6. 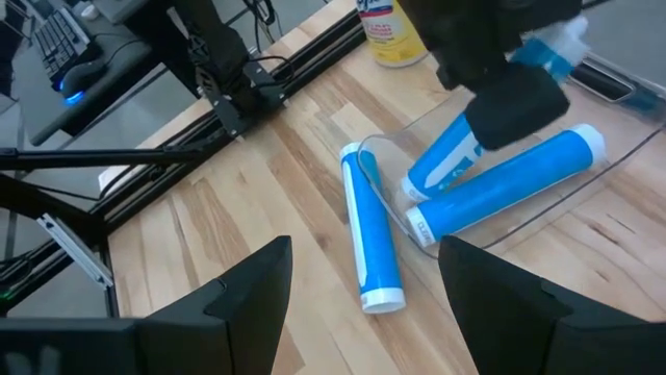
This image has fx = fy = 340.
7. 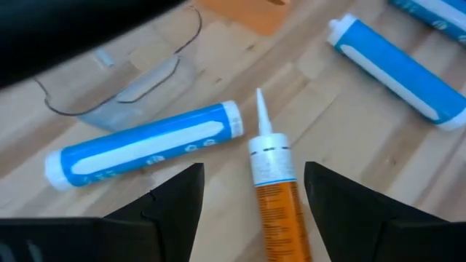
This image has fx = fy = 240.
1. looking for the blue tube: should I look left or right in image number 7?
left
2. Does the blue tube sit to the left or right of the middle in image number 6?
right
